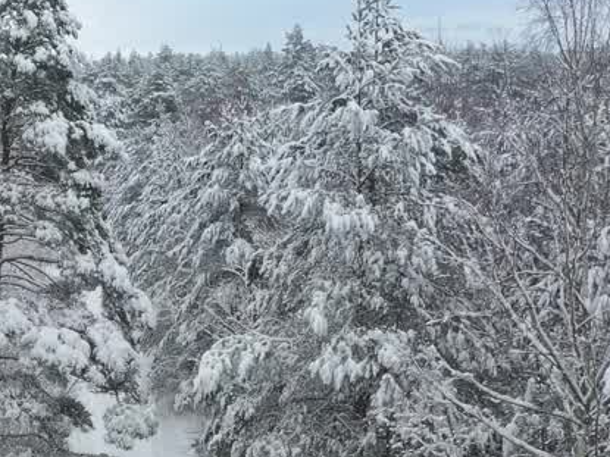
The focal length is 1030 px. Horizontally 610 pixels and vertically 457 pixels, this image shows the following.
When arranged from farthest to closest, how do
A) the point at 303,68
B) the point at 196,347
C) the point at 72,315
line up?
the point at 303,68 → the point at 196,347 → the point at 72,315

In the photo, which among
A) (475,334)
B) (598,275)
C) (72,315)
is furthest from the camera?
(72,315)

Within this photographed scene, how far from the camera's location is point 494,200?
14107 millimetres

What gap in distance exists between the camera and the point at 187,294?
34.4 metres

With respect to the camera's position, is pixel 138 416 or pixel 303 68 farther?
pixel 303 68

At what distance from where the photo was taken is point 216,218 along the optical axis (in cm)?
3196

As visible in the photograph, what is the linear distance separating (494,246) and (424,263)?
3567 mm

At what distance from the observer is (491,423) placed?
1117cm

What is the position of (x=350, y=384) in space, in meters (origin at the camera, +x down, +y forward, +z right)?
(2.27, 15.39, 0.63)

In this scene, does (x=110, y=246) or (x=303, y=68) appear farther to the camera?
(x=303, y=68)

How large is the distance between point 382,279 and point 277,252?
2696mm

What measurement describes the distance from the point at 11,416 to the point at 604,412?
40.4ft

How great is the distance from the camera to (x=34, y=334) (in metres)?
19.3

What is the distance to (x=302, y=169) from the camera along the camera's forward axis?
16440 mm

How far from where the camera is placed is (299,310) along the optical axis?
16.7m

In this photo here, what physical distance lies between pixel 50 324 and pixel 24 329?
651 millimetres

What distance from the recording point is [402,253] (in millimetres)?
15517

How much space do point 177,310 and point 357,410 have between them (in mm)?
21023

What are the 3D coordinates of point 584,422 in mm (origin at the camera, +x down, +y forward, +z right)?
(1990, 11162, 2739)

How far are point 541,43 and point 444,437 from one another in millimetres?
4324

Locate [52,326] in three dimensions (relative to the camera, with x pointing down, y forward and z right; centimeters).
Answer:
(188, 1957, -486)

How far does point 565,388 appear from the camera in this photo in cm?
1116
